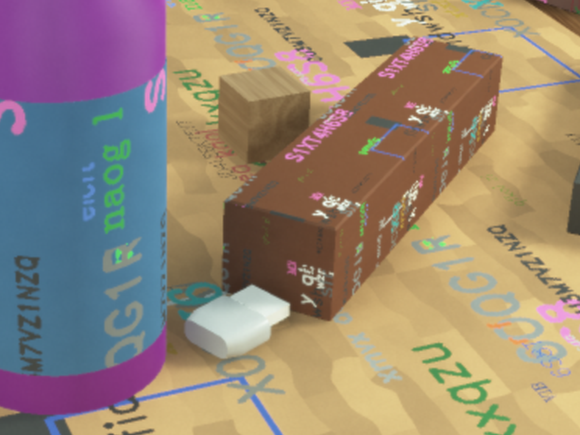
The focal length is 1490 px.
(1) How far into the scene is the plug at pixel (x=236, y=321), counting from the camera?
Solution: around 0.516 m
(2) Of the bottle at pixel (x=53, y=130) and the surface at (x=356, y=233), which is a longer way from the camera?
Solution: the surface at (x=356, y=233)
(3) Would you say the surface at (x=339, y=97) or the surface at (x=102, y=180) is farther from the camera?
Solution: the surface at (x=339, y=97)
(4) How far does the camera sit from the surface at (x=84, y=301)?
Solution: around 0.467 m
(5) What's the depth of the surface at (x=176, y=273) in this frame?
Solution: around 0.563 m
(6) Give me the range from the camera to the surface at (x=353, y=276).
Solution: around 0.547 m
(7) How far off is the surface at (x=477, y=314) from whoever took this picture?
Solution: around 0.545 m
